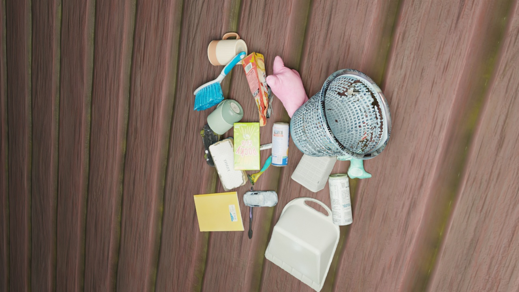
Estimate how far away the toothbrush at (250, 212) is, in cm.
130.5
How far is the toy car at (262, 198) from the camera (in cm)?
125.9
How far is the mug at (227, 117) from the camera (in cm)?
126.9
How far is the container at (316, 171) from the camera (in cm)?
111.1
